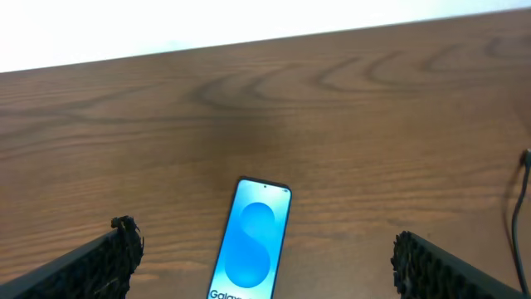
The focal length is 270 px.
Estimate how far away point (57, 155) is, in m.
0.377
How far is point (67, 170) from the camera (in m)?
0.370
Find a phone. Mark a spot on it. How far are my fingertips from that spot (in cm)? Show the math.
Where the fingertips would meet: pixel (264, 245), depth ~ 9.5 cm
Phone: pixel (244, 276), depth ~ 32.0 cm
Forward = object depth - fingertip depth = 32.0 - 9.5 = 22.5 cm
Right of the fingertips ~ -2.7 cm
Down from the fingertips ~ 11.7 cm
Straight-line distance = sqrt(forward**2 + right**2 + down**2) = sqrt(22.5**2 + (-2.7)**2 + 11.7**2) = 25.5 cm
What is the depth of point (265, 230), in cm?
34.2
